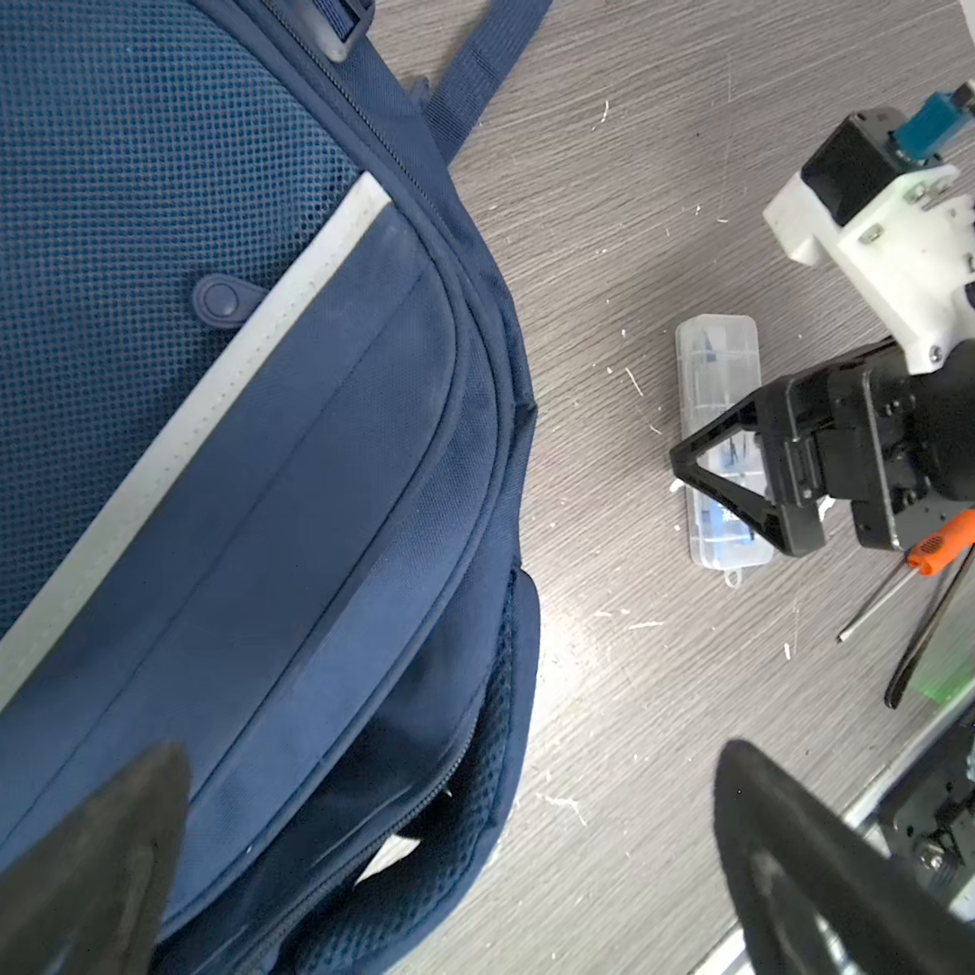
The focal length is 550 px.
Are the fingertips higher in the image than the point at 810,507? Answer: no
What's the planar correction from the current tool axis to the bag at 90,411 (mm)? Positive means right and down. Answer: (-86, -38)
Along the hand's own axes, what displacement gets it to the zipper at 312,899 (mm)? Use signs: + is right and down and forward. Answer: (-36, 92, 31)
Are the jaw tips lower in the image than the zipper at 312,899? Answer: no
